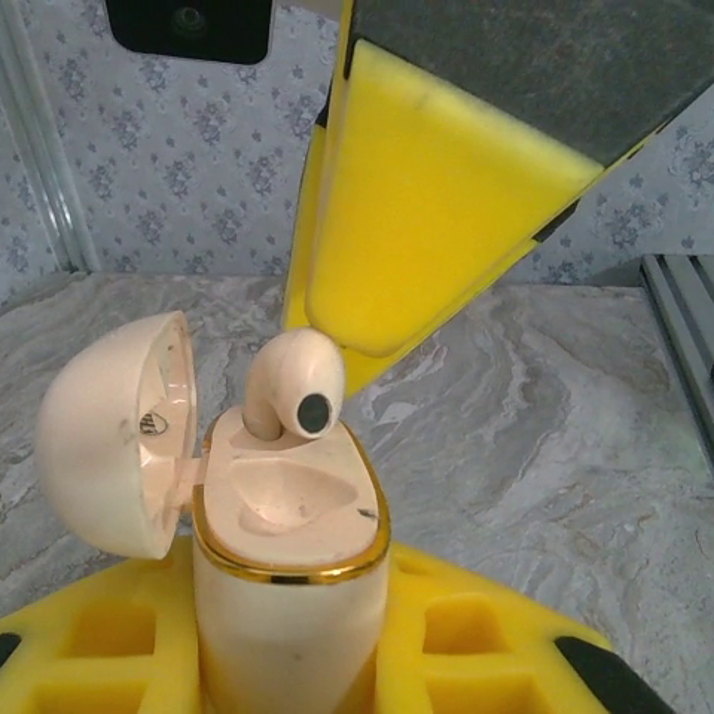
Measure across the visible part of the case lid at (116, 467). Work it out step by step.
Real size ≈ 2.8 cm
Opposite edges: (116, 330), (116, 554)
Apparent size = 554 - 330 = 224 px
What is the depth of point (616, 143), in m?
0.073
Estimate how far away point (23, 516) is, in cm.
41.0
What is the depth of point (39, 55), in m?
0.718
